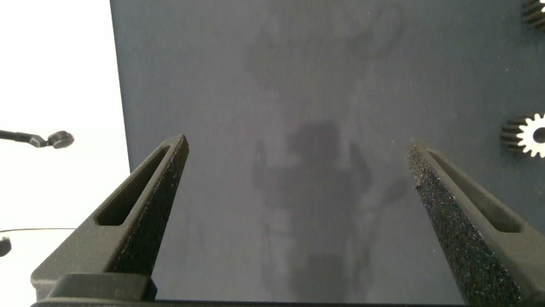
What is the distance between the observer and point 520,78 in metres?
0.282

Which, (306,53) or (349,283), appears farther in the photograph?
(349,283)

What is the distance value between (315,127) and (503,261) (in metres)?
0.258

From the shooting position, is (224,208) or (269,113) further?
(224,208)

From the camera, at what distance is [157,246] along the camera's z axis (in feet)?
0.302

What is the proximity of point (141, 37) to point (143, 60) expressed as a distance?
0.090 ft

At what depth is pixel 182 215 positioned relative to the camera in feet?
1.179

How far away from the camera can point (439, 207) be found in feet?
0.325

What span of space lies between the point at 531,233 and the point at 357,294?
30.0 cm

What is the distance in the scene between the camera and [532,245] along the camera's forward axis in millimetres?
73

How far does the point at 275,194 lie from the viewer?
33.8 centimetres

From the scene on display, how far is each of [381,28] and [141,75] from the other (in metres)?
0.283

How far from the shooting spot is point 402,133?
1.005ft

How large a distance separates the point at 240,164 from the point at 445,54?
25.3 centimetres

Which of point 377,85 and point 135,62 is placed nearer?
point 377,85

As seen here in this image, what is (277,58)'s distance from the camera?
0.317 m

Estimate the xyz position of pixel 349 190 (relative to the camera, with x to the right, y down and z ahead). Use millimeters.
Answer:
(89, 43, 323)

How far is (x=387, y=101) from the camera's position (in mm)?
305

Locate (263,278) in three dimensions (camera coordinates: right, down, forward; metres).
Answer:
(-0.011, 0.158, 0.352)

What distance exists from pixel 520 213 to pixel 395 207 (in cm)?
12.6

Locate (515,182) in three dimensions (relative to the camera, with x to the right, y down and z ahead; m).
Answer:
(0.257, 0.030, 0.293)
